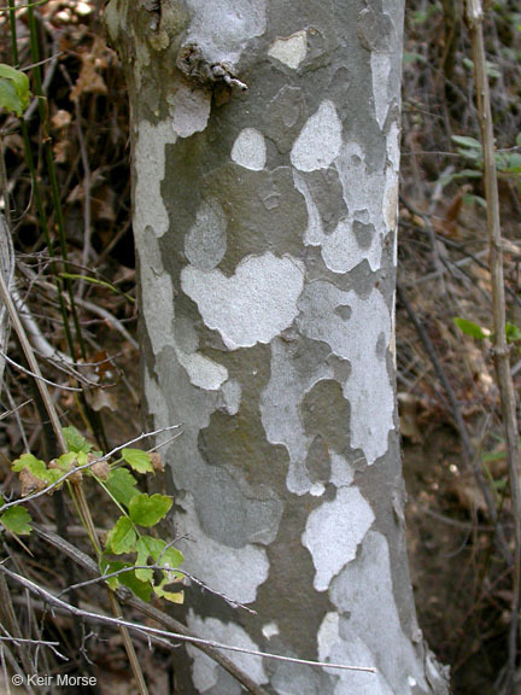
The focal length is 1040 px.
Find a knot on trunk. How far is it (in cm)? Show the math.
Pixel: (205, 68)
Opposite edges: (177, 54), (246, 88)
Apparent span = sqrt((246 - 177)^2 + (88 - 54)^2) = 77 px
True span: about 4.2 cm
Distance from the camera = focal length * true span / apparent span = 1040 * 4.2 / 77 = 56.7 cm
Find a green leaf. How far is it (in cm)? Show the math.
Pixel: (156, 555)
Opposite edges: (138, 552), (182, 560)
Apparent span = sqrt((182 - 138)^2 + (560 - 552)^2) = 45 px
True span: about 2.6 cm
Distance from the camera = focal length * true span / apparent span = 1040 * 2.6 / 45 = 60.1 cm
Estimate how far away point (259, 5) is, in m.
0.58
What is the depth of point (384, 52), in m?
0.62
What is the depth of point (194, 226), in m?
0.61
